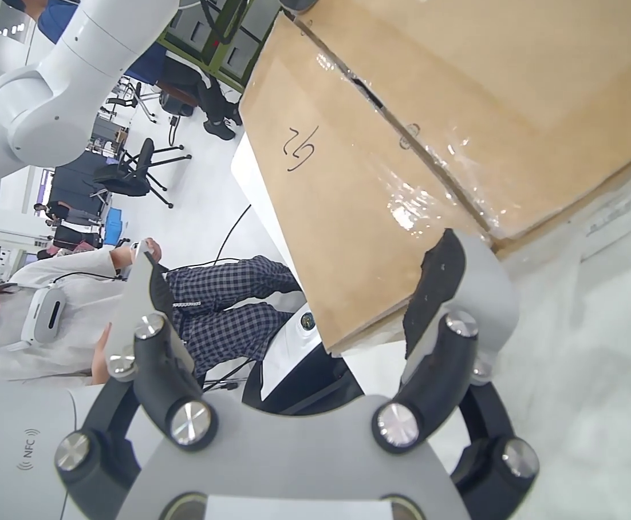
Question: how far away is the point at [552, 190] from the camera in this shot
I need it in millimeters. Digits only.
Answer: 102

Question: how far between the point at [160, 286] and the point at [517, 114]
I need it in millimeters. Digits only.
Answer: 166

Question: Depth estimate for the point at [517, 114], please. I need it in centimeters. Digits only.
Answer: 11.2

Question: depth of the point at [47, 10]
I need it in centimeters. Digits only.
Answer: 100.7

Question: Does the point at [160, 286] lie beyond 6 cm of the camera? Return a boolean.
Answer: true

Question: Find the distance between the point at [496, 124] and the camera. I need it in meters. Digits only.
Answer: 0.118

